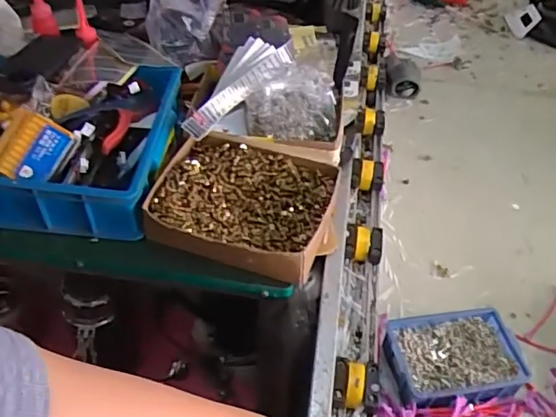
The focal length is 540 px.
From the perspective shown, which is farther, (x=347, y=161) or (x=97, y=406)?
(x=347, y=161)

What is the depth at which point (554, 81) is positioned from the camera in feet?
3.86

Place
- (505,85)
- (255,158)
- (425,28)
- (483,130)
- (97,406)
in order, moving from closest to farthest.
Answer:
(97,406) → (255,158) → (483,130) → (505,85) → (425,28)

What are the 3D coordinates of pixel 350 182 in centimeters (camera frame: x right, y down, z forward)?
(10.9, -4.0, 81.2)

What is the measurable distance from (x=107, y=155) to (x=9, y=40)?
327 mm

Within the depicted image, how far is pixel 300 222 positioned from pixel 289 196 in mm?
48

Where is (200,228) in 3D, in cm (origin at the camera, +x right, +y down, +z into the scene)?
(-9.1, 2.3, 62.9)

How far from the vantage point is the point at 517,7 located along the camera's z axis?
138.9 centimetres

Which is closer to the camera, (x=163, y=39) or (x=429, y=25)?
(x=163, y=39)

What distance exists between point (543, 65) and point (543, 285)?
0.68 m

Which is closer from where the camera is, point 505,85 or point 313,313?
point 313,313

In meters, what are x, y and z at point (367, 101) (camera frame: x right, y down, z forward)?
(0.175, -0.209, 1.054)

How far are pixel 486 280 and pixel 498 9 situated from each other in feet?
3.15

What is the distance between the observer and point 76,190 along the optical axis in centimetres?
61.7

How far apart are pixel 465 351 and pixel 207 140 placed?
0.42 metres

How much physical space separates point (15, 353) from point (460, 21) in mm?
1367

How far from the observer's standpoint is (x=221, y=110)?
2.627 feet

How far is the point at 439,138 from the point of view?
101.0cm

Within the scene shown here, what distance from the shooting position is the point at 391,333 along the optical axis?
632 millimetres

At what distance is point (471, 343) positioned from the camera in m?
0.64

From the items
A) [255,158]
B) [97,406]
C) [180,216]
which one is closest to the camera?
[97,406]

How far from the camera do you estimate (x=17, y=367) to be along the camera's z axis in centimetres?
27.0

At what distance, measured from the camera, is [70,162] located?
0.69 meters
